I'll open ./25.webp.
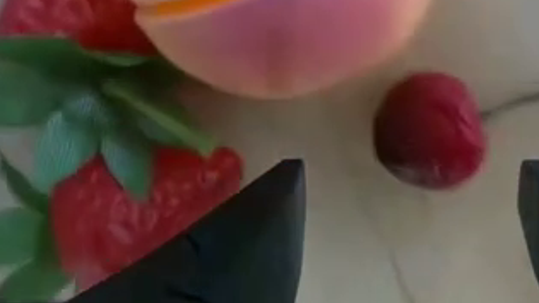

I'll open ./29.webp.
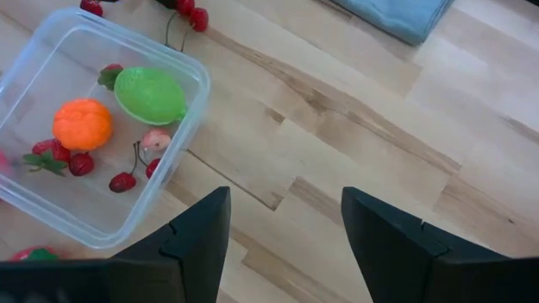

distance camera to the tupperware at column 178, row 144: 0.227 meters
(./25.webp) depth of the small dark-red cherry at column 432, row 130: 0.103 meters
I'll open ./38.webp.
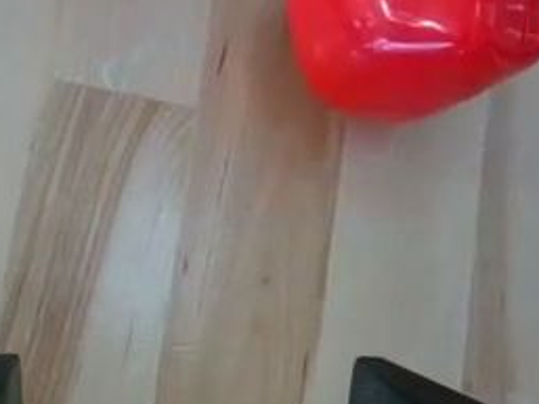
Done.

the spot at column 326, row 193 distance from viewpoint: 0.203 meters
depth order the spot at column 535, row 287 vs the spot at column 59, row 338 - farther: the spot at column 535, row 287
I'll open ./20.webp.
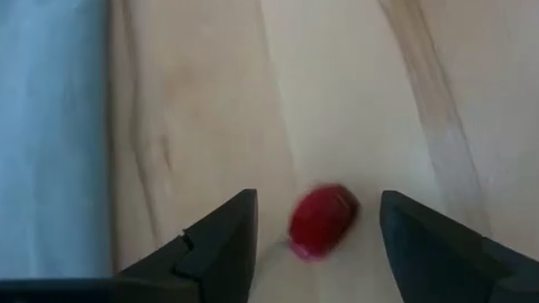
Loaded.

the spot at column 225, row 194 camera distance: 0.128 meters
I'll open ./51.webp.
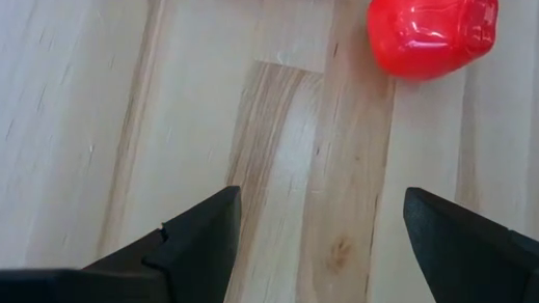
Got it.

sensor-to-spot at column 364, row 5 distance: 0.197 meters
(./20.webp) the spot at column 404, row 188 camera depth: 0.116 meters
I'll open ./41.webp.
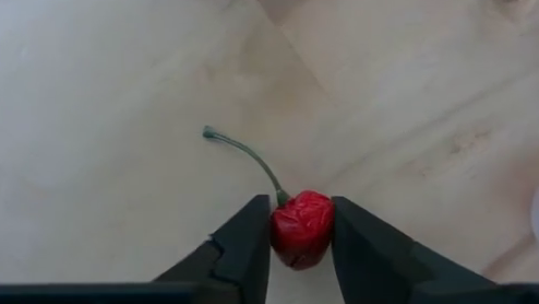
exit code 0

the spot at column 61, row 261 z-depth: 0.114 meters
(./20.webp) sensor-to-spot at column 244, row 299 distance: 0.089 meters
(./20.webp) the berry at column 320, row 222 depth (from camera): 0.104 meters
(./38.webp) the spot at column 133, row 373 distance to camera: 0.175 meters
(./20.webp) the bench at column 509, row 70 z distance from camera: 0.115 meters
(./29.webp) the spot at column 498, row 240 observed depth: 0.270 meters
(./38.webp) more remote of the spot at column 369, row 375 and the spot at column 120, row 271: the spot at column 120, row 271
